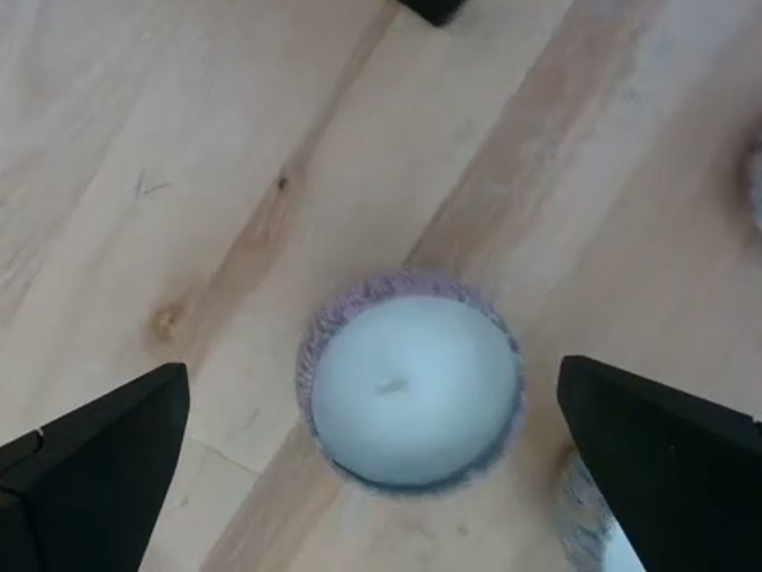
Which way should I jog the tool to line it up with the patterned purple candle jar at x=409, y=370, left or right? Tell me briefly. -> Confirmed: right.
